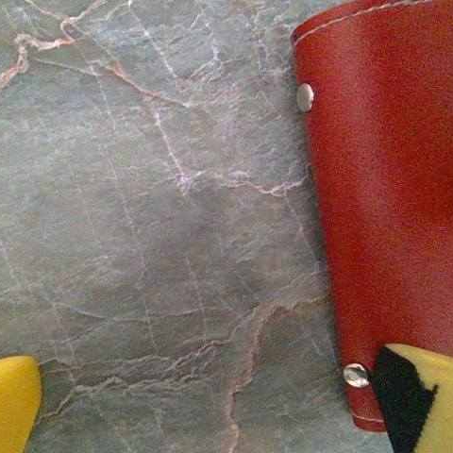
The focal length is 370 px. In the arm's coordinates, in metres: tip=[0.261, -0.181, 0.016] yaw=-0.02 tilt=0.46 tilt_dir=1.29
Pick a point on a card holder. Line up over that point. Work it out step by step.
Card holder: pixel (404, 188)
Going straight down, the gripper lands at: (202, 355)
Error right in the image ~ 0.046 m
Error up in the image ~ 0.043 m
Image right, in the arm's axes = (cos(yaw), sin(yaw)) = (cos(-0.02), sin(-0.02)) = (1.000, -0.020)
Image up, in the arm's axes = (-sin(yaw), cos(yaw)) = (0.020, 1.000)
Move = error right * image right + error up * image up = 0.046 * (1.000, -0.020) + 0.043 * (0.020, 1.000) = (0.047, 0.042) m
Target = tip + move = (0.261, -0.181) + (0.047, 0.042) = (0.308, -0.139) m
Distance to move = sqrt(0.047**2 + 0.042**2) = 0.063 m
Already lined up (within 0.02 m)? 0.063 >= 0.02, so no
